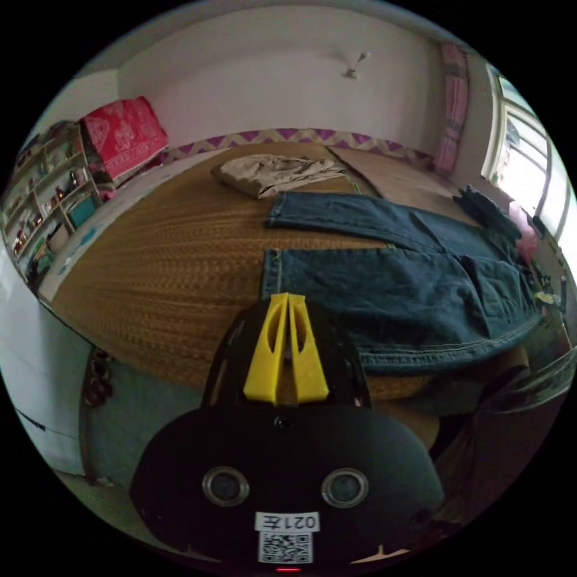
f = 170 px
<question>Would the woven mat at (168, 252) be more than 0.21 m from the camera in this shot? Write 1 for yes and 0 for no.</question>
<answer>1</answer>
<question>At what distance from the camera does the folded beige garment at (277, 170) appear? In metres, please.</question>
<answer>Roughly 0.588 m from the viewpoint.</answer>
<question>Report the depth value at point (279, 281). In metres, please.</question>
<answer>The depth is 0.253 m.</answer>
